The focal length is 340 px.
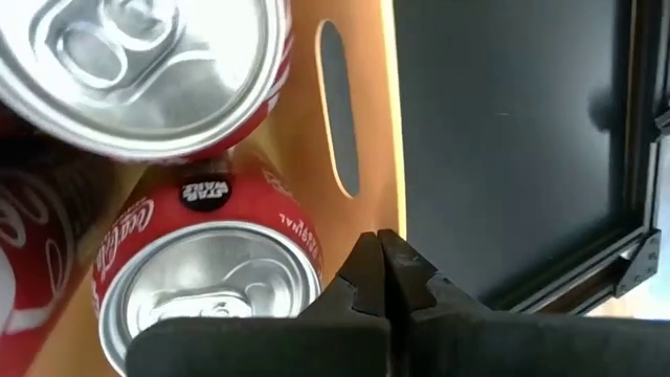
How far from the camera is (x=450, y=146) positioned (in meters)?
0.255

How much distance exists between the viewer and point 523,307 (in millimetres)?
348

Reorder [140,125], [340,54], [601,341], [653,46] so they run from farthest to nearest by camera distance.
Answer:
[653,46]
[340,54]
[140,125]
[601,341]

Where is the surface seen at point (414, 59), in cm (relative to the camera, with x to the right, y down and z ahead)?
(4.8, -8.5, 22.0)

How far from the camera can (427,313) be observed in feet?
0.197

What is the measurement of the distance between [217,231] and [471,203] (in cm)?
23.8

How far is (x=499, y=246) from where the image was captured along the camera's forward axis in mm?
314

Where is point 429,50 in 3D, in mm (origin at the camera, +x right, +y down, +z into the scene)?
(59, -92, 222)

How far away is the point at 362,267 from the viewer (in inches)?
3.11

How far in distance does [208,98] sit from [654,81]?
0.376 metres

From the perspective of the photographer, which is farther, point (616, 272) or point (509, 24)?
point (616, 272)

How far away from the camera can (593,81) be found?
287mm

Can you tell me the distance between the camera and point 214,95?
8.6 cm

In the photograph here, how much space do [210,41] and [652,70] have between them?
37.0 centimetres

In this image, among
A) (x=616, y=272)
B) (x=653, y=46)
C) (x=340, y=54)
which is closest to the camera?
(x=340, y=54)

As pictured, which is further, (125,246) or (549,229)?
(549,229)

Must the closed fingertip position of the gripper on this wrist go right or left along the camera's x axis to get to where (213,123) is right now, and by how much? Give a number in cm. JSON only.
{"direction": "left", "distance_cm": 4.3}

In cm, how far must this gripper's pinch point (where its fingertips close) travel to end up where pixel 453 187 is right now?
18.0

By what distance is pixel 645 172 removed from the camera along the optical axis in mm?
327

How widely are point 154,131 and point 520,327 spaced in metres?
0.087

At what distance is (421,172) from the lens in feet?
0.830

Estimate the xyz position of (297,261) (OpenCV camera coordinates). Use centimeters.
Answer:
(-1.3, 2.1, 10.2)

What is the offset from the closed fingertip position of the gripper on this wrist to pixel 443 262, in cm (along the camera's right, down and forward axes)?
(7.9, 4.3, 18.5)

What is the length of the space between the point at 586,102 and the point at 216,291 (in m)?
0.334

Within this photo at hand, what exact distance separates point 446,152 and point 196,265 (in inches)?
8.17

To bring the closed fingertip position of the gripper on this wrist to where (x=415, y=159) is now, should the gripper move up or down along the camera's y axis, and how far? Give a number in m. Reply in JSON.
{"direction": "up", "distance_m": 0.041}

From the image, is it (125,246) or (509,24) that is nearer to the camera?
(125,246)
